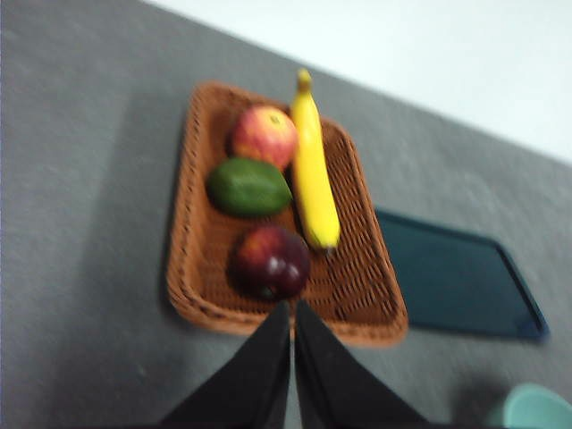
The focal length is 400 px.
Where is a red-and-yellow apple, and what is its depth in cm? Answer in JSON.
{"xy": [264, 136], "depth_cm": 40.1}
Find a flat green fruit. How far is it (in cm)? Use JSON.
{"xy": [250, 188], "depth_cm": 36.7}
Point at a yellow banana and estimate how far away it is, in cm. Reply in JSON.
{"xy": [313, 166], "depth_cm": 42.9}
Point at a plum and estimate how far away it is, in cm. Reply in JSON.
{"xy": [271, 262], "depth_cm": 31.6}
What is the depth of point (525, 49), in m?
0.771
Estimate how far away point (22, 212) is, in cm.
31.9
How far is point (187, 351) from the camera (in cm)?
30.4
